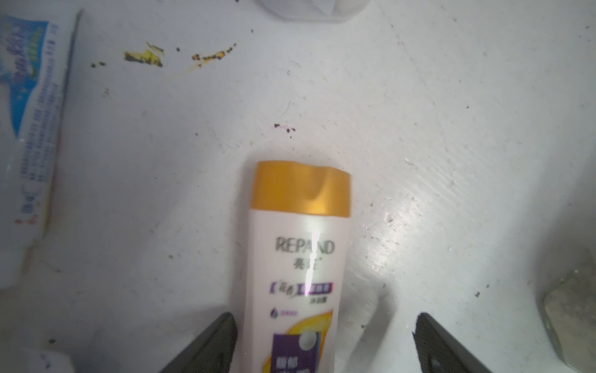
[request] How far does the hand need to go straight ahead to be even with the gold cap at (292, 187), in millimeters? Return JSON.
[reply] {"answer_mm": 8}
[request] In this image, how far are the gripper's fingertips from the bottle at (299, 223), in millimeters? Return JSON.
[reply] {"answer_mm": 46}
